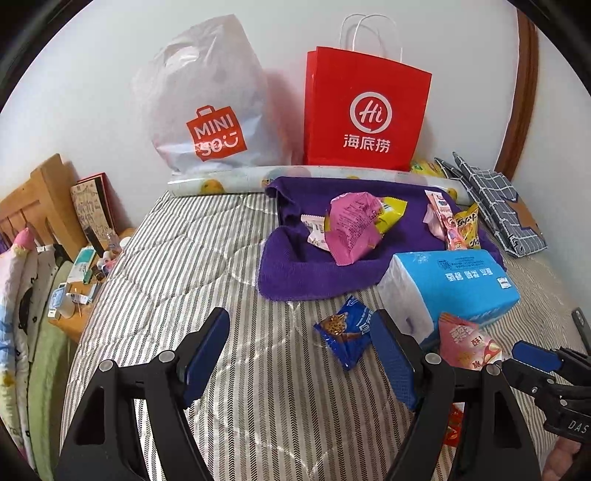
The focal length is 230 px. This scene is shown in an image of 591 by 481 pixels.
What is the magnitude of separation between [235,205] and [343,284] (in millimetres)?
232

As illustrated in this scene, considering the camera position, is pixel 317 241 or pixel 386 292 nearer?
pixel 386 292

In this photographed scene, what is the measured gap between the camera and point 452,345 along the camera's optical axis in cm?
13.0

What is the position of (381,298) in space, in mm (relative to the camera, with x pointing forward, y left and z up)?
(234, -88, -51)

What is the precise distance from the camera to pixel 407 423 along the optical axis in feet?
0.433

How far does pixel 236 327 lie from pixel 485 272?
265mm

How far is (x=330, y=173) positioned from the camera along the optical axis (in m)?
0.376

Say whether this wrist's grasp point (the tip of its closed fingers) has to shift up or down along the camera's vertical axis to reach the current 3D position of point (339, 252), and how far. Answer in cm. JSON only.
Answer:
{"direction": "up", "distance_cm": 3.5}

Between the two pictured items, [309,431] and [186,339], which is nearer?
[186,339]

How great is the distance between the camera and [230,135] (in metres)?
0.335

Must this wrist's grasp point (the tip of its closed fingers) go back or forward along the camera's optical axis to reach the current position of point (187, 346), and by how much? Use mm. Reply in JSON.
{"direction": "back", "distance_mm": 54}

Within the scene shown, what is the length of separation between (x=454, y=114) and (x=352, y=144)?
14.27 inches

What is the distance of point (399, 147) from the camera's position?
15.73 inches

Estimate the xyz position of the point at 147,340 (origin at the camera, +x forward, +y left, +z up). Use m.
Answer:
(0.175, 0.151, -0.087)

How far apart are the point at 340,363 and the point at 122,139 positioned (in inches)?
26.39

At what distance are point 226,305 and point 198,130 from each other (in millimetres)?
299

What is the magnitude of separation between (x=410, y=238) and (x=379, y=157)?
0.657 ft

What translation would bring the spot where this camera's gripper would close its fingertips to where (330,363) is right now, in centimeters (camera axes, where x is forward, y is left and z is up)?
(4.8, -2.7, -6.1)

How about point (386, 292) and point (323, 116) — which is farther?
point (323, 116)

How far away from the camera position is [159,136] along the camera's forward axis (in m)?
0.318

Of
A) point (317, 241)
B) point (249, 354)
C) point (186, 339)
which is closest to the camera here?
point (186, 339)

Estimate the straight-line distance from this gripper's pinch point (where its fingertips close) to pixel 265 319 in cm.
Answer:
9.2

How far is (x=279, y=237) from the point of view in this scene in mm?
237

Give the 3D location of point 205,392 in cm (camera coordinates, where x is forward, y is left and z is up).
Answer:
(14.9, 7.7, -11.4)

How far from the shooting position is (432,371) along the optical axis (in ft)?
0.206

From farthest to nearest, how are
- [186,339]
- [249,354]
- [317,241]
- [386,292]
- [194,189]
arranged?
[194,189] → [317,241] → [386,292] → [249,354] → [186,339]

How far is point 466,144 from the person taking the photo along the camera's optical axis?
492mm
